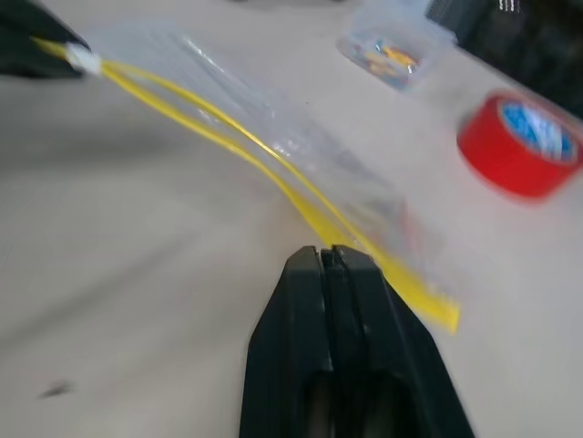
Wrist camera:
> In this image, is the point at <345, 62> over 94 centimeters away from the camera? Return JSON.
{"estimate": false}
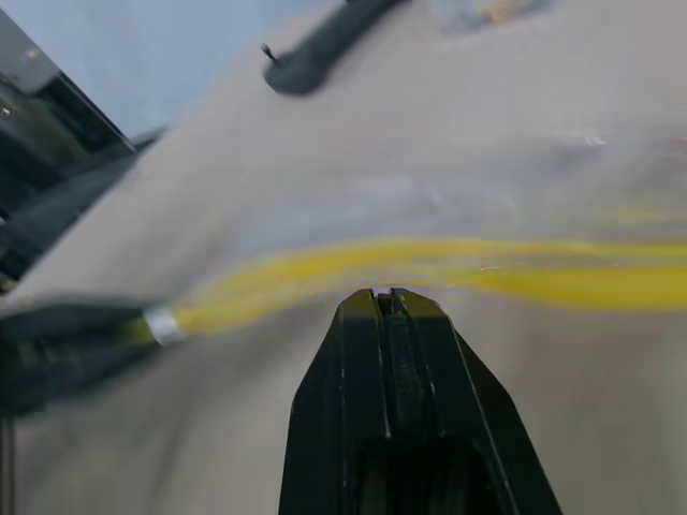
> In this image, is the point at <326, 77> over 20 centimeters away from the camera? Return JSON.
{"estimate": true}
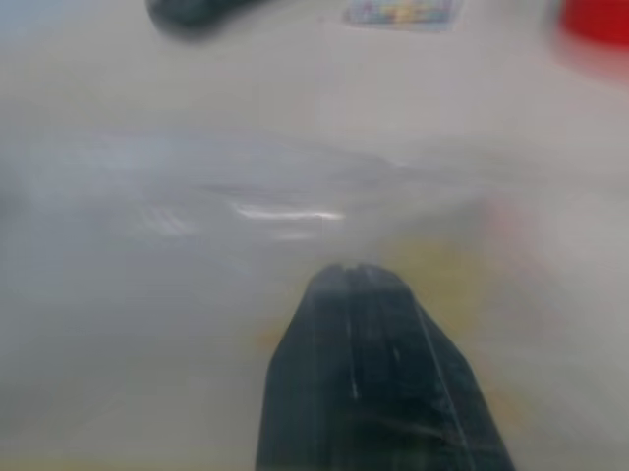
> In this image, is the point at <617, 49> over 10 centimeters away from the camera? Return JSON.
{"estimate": true}
